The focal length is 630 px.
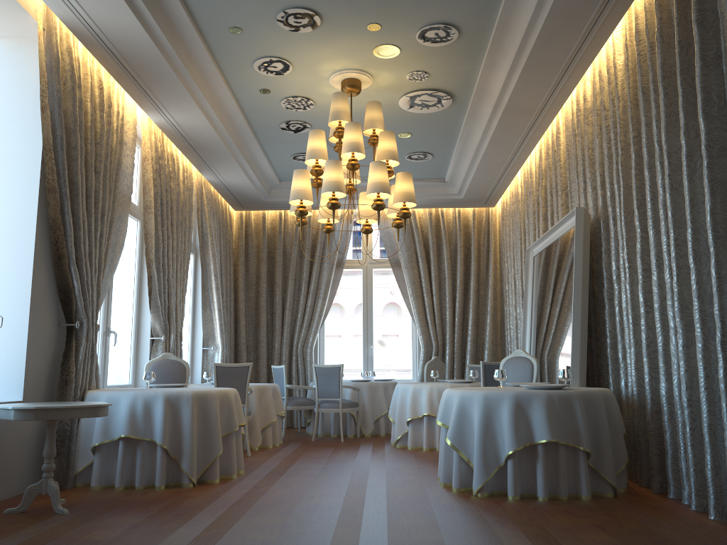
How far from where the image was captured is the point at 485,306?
1185 cm

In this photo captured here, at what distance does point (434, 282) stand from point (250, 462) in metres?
5.68

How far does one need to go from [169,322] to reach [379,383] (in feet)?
11.4

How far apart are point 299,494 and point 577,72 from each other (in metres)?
4.98

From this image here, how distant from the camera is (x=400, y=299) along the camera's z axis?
1862 centimetres

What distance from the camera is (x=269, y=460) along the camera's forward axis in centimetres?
718

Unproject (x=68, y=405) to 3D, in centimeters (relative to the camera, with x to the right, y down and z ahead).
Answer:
(-210, 95, 449)

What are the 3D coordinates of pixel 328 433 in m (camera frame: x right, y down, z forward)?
(-0.56, 2.55, 9.98)

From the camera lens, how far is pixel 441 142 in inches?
365

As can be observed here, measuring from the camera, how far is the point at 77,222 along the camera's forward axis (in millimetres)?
5864

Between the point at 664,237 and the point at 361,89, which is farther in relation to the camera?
the point at 361,89

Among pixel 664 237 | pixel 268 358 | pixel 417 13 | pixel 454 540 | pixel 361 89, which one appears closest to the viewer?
pixel 454 540

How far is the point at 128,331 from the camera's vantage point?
820cm

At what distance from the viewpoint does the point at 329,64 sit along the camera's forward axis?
6.91m

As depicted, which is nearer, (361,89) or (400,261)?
(361,89)

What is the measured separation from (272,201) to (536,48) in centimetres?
634

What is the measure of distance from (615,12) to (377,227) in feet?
44.8

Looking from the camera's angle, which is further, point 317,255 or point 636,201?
point 317,255

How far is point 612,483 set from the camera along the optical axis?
496 centimetres

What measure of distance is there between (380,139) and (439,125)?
2061 mm

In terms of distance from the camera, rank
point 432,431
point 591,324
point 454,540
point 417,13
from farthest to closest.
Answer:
1. point 432,431
2. point 591,324
3. point 417,13
4. point 454,540

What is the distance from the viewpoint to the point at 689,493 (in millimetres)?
4677

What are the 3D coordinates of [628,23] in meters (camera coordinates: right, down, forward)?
(2.42, -2.27, 5.74)
